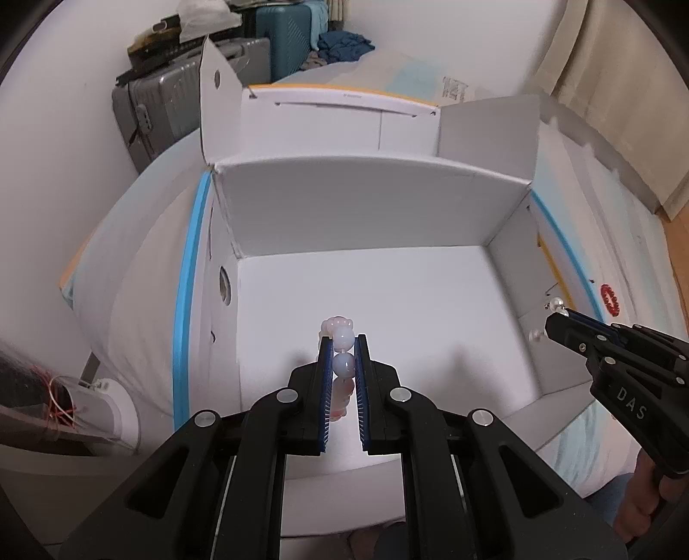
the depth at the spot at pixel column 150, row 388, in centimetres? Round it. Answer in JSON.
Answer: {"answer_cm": 22}
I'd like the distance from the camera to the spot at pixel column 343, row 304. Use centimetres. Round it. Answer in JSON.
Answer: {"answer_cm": 26}
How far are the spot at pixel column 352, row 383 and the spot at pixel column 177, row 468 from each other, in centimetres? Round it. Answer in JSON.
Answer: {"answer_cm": 8}
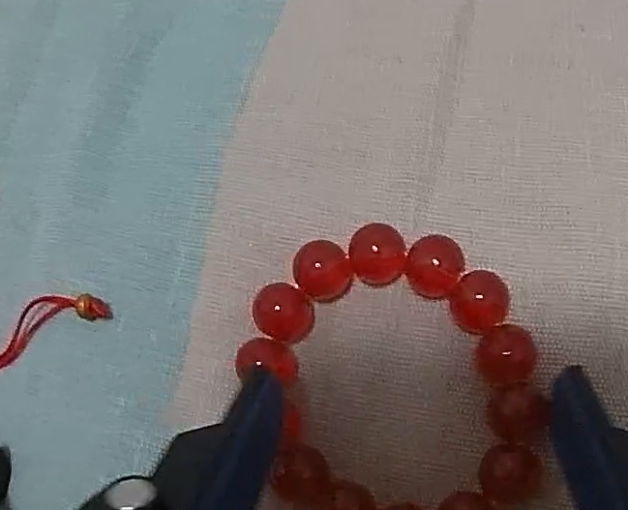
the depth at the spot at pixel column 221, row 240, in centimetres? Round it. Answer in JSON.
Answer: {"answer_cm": 15}
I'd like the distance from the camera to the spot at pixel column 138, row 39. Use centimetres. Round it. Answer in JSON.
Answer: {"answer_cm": 19}
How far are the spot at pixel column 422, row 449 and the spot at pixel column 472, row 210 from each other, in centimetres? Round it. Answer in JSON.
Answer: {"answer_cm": 6}
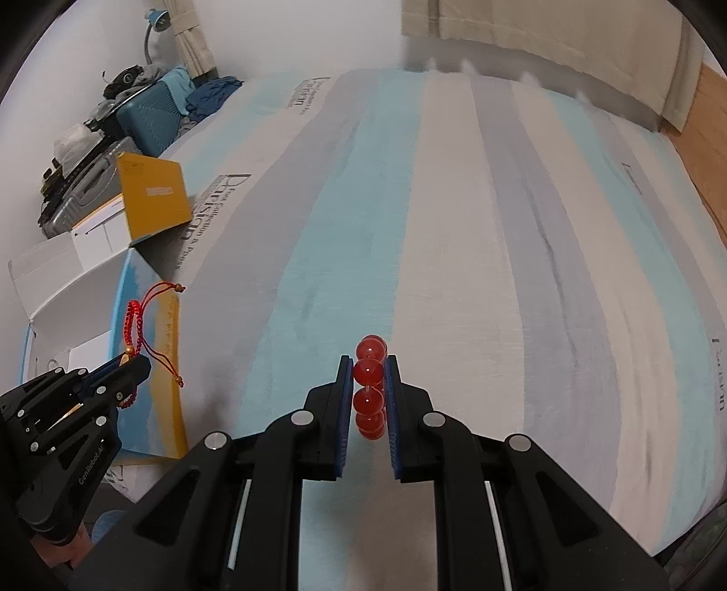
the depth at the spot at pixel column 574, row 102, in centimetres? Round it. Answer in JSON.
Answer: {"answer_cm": 65}
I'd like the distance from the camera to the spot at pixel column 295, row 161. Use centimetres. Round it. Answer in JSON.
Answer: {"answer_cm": 51}
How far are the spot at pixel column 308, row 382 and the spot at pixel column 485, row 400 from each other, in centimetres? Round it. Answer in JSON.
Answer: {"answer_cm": 18}
